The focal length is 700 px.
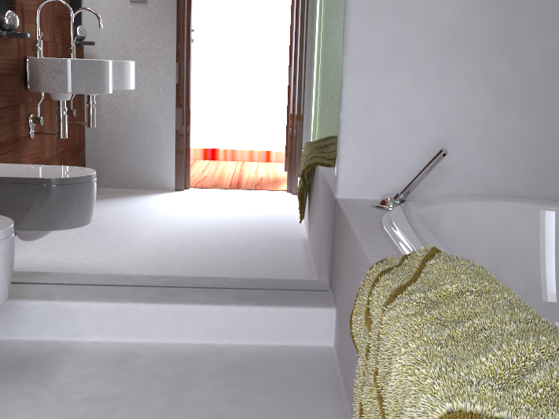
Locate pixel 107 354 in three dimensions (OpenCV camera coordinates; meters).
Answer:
(-0.52, 0.44, 2.13)

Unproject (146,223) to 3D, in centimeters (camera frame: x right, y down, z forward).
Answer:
(-44, 5, 232)

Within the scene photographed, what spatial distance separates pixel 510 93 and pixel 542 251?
1.74ft

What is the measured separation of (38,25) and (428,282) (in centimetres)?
153

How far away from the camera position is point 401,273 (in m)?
1.40

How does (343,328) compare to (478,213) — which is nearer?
(343,328)

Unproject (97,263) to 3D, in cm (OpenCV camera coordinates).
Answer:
(-60, 18, 235)

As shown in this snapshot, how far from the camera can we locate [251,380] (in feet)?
6.53

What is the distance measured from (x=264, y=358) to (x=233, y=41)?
99cm

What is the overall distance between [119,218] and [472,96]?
1.23 meters

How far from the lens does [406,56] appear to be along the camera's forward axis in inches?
88.6

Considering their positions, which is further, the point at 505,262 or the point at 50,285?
the point at 50,285

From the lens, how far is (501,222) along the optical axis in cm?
220

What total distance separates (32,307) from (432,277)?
4.59 feet

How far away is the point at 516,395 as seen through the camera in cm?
87

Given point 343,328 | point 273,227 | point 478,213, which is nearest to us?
point 343,328

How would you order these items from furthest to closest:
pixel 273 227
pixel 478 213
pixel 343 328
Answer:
pixel 273 227 > pixel 478 213 > pixel 343 328

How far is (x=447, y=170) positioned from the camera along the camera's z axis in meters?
2.33

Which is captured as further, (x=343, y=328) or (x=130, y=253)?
(x=130, y=253)

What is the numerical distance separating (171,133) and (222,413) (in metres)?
0.92

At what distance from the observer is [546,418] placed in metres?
0.83

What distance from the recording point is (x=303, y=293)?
93.0 inches

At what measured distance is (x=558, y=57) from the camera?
7.41 ft
